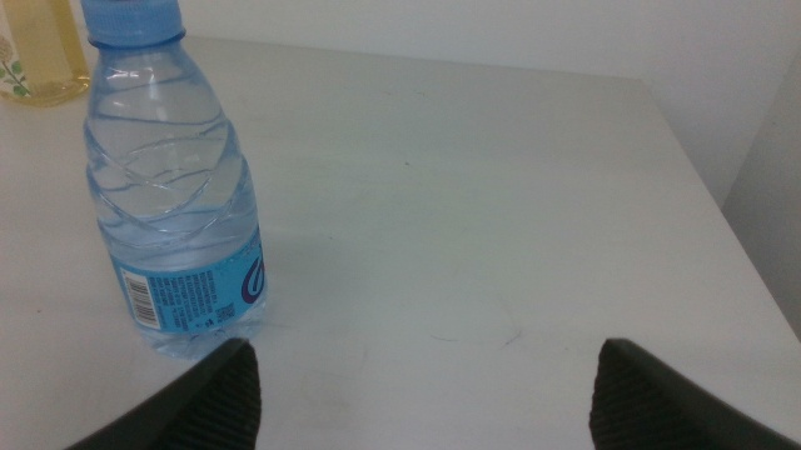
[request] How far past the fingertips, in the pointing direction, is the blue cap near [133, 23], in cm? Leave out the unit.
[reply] 9.6
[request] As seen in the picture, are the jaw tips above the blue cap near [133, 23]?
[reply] no
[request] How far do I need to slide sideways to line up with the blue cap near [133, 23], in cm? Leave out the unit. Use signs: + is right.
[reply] -9.4
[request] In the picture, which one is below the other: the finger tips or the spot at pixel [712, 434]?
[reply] the spot at pixel [712, 434]
